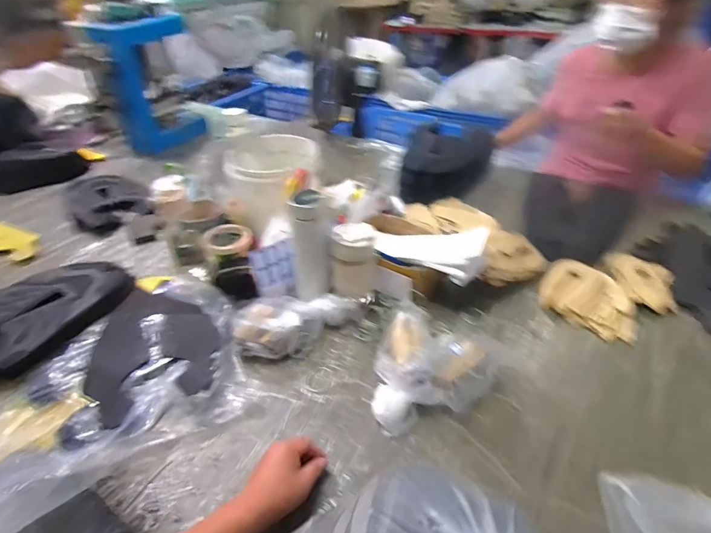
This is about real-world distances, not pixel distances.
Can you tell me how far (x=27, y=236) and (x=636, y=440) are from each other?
132.6 centimetres

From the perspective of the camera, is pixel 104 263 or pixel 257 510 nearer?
pixel 257 510

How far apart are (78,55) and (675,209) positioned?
182.6 centimetres

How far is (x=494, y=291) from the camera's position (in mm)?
828

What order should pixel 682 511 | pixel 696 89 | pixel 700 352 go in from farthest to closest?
pixel 696 89, pixel 700 352, pixel 682 511

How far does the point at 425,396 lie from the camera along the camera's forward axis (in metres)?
0.588

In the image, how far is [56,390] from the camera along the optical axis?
582 millimetres

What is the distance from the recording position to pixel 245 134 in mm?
1033

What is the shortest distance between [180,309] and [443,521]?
0.585 meters

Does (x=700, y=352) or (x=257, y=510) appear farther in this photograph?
(x=700, y=352)

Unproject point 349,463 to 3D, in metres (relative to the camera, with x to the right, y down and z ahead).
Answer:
(-0.010, 0.271, 0.539)

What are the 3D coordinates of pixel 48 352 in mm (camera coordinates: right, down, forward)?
(-500, 139, 618)

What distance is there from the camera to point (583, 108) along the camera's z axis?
1.151m

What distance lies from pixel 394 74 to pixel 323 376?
2.167 m

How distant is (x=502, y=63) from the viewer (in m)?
2.213

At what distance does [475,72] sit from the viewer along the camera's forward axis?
230.2 centimetres

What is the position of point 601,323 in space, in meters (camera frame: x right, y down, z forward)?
(0.448, 0.104, 0.728)

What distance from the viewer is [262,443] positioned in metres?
0.558

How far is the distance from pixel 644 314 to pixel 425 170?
572mm

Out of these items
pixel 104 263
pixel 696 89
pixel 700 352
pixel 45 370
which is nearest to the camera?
pixel 45 370

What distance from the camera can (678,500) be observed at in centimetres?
44.0

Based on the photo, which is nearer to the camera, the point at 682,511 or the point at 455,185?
the point at 682,511

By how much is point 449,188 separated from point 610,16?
21.05 inches
